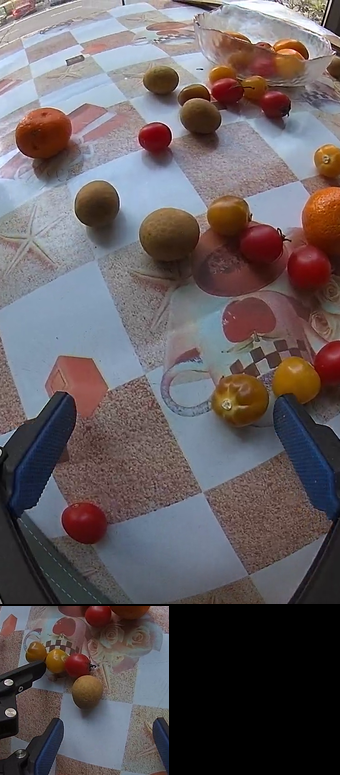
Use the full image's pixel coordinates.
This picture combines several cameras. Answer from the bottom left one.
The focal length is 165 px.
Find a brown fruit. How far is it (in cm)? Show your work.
Position in the image: (87, 693)
Opposite edges: (75, 680), (97, 702)
Size in the image = sqrt((97 - 75)**2 + (702 - 680)**2) = 31 px
True size ~ 2.5 cm
Depth = focal length * true size / size in the image = 165 * 2.5 / 31 = 13.3 cm
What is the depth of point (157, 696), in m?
0.131
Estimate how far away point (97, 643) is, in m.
0.147
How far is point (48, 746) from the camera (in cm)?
8.6
